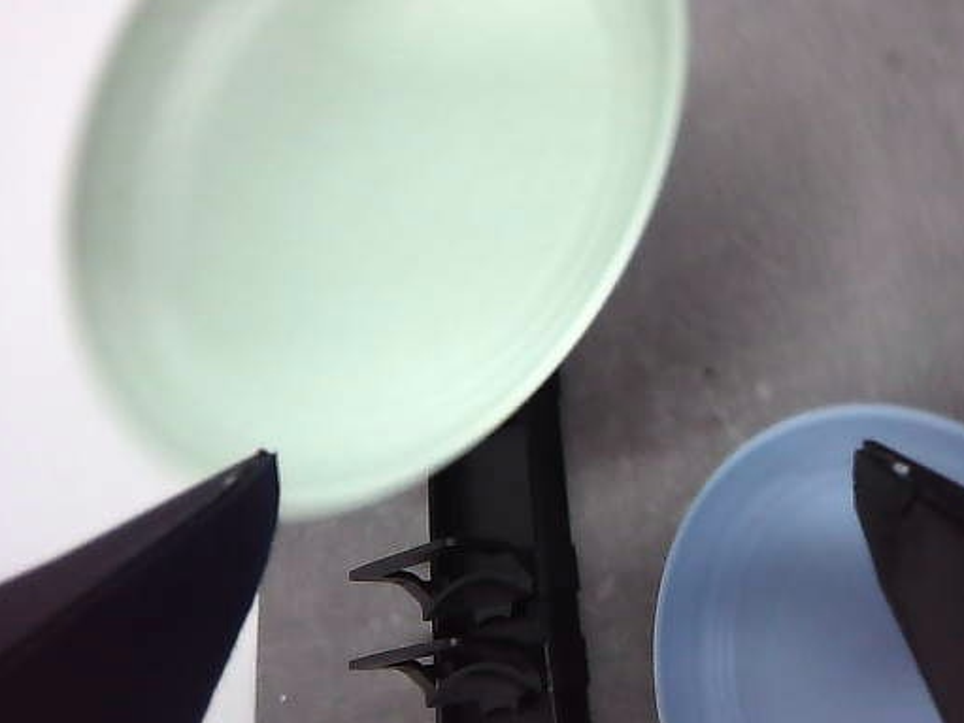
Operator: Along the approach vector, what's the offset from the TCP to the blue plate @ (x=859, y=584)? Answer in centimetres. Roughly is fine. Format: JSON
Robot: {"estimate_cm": 16}
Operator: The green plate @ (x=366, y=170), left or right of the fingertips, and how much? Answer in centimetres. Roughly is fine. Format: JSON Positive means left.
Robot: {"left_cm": 7}
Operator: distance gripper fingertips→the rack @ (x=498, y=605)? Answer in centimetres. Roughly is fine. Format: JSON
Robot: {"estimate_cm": 36}
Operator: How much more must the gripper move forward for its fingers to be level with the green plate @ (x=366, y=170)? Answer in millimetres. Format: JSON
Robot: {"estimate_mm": 165}
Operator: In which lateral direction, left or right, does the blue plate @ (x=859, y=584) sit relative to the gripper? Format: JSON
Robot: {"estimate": "right"}
